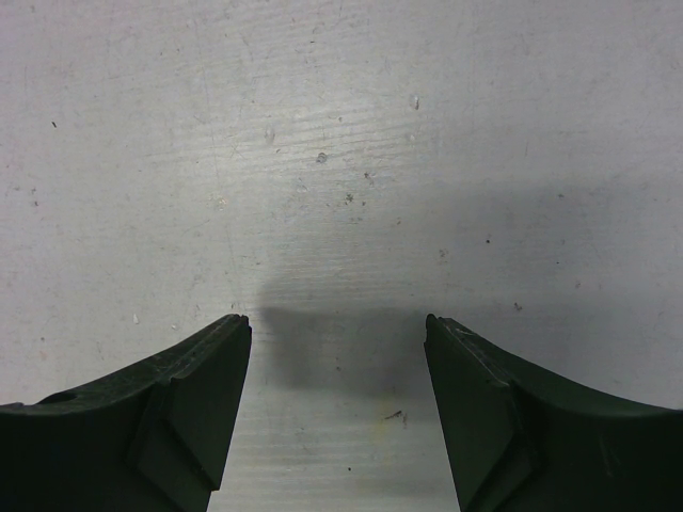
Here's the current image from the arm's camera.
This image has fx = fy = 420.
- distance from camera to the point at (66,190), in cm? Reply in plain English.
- Close to 17.1 cm.
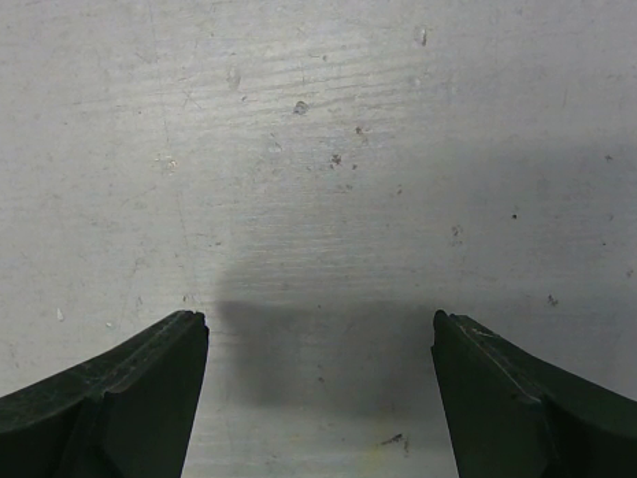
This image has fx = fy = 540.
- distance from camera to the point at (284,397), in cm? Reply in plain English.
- Close to 16.4 cm.
